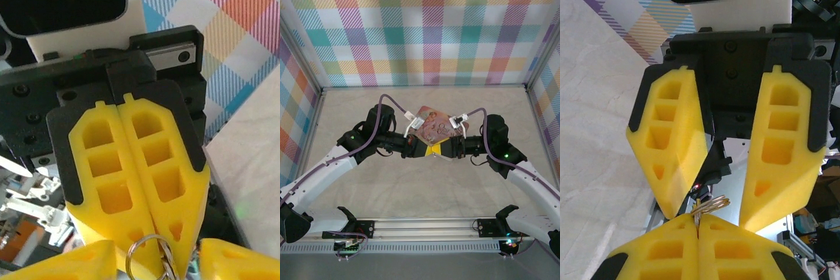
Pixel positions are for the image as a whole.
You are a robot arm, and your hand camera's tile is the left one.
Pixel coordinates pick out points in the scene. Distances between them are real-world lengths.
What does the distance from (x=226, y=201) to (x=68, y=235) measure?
97.8 centimetres

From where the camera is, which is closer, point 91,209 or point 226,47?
point 91,209

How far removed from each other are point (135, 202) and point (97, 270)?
0.095ft

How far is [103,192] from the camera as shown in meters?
0.100

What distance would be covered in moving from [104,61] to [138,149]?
0.042 metres

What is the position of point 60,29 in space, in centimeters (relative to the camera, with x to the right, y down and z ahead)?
(-2.7, -3.8, 10.4)

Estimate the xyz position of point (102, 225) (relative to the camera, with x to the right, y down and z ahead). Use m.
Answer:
(-0.011, 0.027, 0.094)

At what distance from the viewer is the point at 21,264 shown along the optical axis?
11.181ft

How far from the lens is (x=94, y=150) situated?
0.103 meters

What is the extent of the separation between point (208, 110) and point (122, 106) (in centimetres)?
68.7

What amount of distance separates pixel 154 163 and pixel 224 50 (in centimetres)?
65.7

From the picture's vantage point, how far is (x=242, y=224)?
0.499 m

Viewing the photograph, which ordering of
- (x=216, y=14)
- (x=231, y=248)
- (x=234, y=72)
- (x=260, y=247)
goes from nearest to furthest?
(x=231, y=248) → (x=260, y=247) → (x=216, y=14) → (x=234, y=72)

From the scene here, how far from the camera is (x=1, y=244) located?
3263mm

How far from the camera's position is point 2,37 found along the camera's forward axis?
0.218m

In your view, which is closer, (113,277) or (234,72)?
(113,277)

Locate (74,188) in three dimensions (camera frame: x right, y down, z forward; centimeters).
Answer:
(-2.1, 1.6, 9.8)

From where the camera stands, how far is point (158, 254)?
94 mm

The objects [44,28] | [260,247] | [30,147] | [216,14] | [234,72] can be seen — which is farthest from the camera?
[234,72]

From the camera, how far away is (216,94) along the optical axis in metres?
0.749

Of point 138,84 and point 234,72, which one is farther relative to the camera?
point 234,72

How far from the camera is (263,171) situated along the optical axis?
52.0 centimetres

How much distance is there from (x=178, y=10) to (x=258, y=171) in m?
0.382
